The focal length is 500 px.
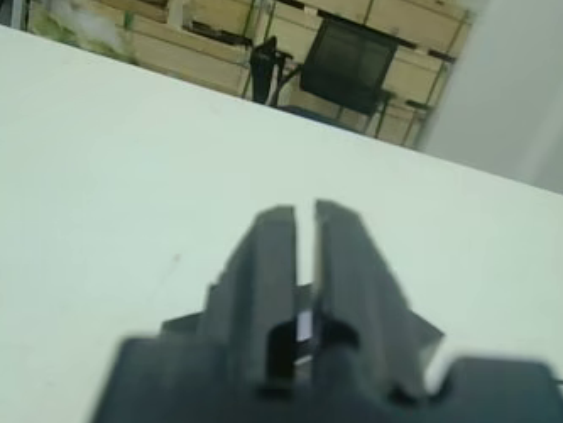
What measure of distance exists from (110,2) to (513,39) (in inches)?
81.74

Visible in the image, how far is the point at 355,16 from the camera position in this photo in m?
2.828

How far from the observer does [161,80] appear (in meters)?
0.635

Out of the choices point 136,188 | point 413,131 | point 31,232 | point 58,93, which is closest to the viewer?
point 31,232

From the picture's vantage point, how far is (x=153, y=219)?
28.7cm

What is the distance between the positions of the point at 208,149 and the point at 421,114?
2.767 metres

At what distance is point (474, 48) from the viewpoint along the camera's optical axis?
268.6 cm

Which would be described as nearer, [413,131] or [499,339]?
[499,339]

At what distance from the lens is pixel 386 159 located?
618 mm

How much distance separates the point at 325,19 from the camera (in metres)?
2.603

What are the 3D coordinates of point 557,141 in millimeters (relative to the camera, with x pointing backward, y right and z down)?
(-2802, 1555, -395)

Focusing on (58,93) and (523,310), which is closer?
(523,310)

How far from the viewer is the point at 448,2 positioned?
2.792 meters

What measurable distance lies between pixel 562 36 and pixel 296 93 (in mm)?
1407

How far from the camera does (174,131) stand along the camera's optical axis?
46.3cm

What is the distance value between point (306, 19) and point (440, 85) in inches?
33.70

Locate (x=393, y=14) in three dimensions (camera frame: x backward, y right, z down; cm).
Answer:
(-282.4, 61.5, -107.6)

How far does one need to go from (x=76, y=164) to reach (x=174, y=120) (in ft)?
0.569

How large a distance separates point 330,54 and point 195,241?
8.211 ft

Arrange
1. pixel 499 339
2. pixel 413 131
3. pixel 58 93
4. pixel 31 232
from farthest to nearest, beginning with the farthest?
1. pixel 413 131
2. pixel 58 93
3. pixel 499 339
4. pixel 31 232

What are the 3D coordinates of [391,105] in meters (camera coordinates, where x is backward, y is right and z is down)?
(-2.986, 0.650, -0.620)

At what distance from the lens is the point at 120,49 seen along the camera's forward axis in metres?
2.526

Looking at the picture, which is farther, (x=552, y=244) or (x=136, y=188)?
(x=552, y=244)
